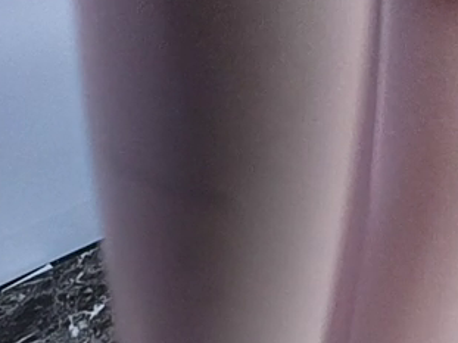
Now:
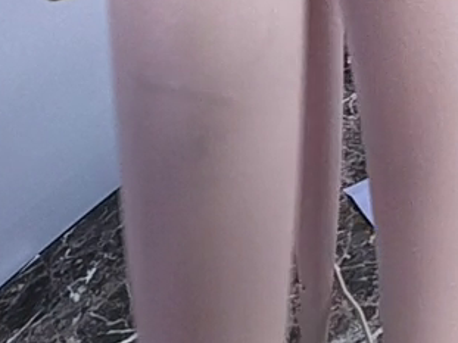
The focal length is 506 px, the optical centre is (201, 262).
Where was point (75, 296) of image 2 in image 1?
[74, 330]
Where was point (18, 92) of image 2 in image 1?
[75, 91]
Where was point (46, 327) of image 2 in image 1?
out of view
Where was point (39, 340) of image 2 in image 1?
out of view
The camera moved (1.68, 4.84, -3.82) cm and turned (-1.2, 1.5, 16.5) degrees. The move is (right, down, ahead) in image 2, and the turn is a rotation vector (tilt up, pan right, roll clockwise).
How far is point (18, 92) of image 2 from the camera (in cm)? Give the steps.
Same point in image 1: (75, 91)
Lens distortion: too large to triangulate
Estimated depth: about 48.7 cm
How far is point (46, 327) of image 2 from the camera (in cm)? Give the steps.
Same point in image 1: out of view, so can't triangulate
Estimated depth: about 44.1 cm
